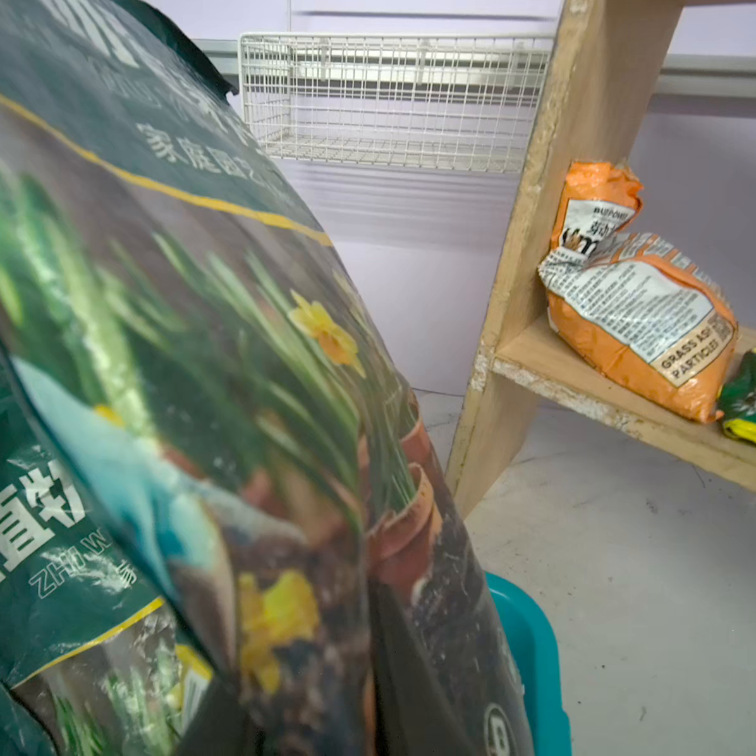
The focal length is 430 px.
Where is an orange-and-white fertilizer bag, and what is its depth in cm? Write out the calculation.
Position in the image: (638, 309)
Edge pixels: (572, 346), (688, 258)
Size in pixels = sqrt((688 - 572)^2 + (346 - 258)^2) = 146 px
Actual size ≈ 9.8 cm
Distance from the camera = focal length * actual size / size in pixels = 430 * 9.8 / 146 = 28.9 cm
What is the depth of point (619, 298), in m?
0.274
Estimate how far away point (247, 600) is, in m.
0.060
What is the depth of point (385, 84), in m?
0.449
